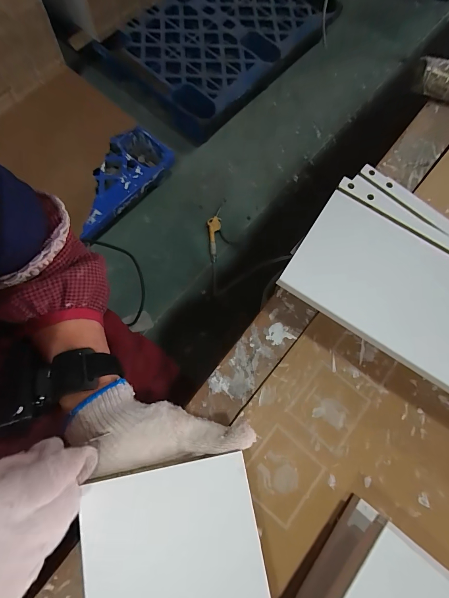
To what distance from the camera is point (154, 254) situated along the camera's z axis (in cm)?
115.0

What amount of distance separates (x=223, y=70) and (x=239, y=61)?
0.069 meters

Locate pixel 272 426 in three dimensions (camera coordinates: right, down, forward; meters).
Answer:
(0.044, 0.121, 0.294)

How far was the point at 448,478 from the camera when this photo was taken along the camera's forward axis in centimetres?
30.0

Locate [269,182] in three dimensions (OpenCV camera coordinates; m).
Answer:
(0.184, -0.500, 1.288)

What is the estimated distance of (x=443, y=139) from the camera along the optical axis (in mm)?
399

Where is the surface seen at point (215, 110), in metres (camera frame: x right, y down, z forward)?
(-0.041, -0.710, 1.114)

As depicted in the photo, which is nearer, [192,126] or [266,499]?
[266,499]

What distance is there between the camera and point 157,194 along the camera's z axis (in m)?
1.173

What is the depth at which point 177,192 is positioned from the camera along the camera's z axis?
1.191 metres

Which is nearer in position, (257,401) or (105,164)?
(257,401)

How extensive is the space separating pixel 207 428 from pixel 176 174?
1143mm

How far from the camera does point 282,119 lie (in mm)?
1325

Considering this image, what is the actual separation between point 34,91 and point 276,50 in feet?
2.972

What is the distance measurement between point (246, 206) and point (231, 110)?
0.377 m

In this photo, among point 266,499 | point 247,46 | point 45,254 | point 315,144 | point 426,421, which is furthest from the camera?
point 315,144

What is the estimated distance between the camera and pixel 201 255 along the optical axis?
3.813 feet

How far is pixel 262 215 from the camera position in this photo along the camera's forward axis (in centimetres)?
123.3

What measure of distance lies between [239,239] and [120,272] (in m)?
0.475

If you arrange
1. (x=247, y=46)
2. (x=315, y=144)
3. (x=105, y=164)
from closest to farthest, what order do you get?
(x=105, y=164)
(x=247, y=46)
(x=315, y=144)

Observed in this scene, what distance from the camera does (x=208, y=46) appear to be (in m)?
1.124

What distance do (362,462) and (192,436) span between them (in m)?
0.172

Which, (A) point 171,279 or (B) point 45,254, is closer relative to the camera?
(B) point 45,254
